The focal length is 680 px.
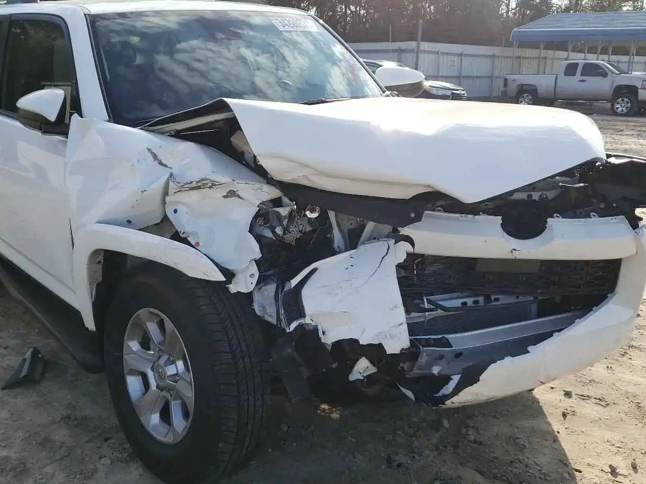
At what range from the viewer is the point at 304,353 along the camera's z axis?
7.97ft

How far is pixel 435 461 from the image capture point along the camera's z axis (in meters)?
3.09

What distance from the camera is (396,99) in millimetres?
3738

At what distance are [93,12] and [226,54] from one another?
2.33ft

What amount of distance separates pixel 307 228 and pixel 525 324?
0.97m

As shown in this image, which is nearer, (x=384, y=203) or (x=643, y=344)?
(x=384, y=203)

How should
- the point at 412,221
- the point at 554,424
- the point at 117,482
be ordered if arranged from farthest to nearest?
1. the point at 554,424
2. the point at 117,482
3. the point at 412,221

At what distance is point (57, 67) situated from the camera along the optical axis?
3394mm

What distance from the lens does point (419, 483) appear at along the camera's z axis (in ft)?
9.63

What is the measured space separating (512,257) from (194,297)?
120 centimetres

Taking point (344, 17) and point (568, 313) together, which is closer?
point (568, 313)

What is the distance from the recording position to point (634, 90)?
24.0 m

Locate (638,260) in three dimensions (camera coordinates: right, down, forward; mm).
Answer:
(1299, 76, 2880)

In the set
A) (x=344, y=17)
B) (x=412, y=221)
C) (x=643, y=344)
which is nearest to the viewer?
(x=412, y=221)

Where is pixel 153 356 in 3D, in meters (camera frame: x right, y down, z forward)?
(-0.71, 0.48, 2.79)

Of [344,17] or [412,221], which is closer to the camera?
[412,221]

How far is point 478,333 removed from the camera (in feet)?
8.74

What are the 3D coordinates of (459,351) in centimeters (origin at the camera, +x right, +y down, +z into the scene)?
(50, 41, 255)

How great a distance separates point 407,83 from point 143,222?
251 centimetres

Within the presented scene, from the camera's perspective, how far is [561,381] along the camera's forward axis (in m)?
3.91

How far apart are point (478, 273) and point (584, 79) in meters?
24.6

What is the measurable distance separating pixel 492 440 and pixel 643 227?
1.19m

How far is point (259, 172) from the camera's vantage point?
2.66m
